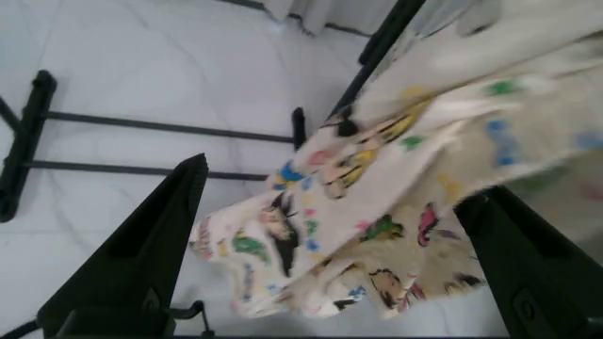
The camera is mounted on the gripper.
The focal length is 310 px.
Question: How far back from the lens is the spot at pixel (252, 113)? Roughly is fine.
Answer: ~102 cm

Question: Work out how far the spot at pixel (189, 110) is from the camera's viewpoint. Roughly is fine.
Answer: ~95 cm

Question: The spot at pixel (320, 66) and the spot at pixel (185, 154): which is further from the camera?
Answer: the spot at pixel (320, 66)

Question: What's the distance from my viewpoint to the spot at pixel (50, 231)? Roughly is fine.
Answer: ~68 cm

